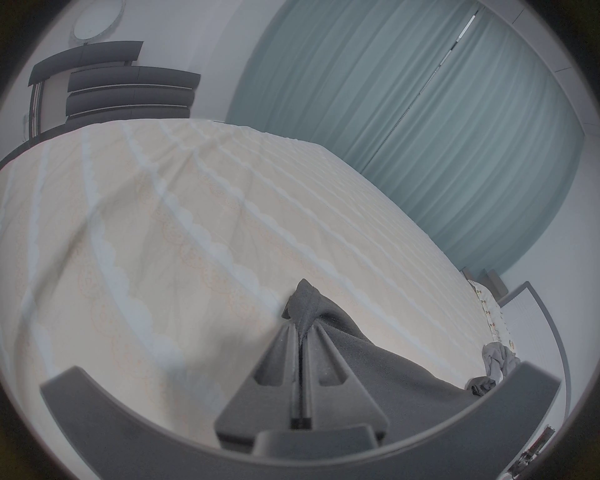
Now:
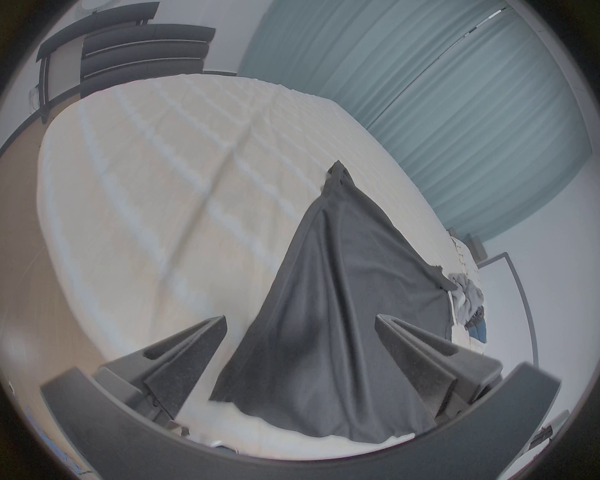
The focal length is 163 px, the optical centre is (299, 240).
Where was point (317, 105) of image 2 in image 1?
[296, 149]
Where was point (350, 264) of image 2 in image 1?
out of view
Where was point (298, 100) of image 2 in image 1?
[267, 144]
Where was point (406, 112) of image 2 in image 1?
[403, 147]
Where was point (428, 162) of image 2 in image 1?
[433, 200]
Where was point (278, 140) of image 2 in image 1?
[152, 240]
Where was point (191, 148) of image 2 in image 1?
out of view
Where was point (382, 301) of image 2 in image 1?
out of view
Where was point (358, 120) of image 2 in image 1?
[351, 163]
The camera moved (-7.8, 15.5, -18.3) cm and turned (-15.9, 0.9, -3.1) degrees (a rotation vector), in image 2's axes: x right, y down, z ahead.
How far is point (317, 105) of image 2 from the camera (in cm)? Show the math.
Same point in image 1: (296, 149)
Lens distortion: too large to triangulate
Estimated depth ≈ 61.8 cm
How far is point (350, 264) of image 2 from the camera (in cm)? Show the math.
Same point in image 1: out of view, so can't triangulate
Estimated depth ≈ 22.1 cm
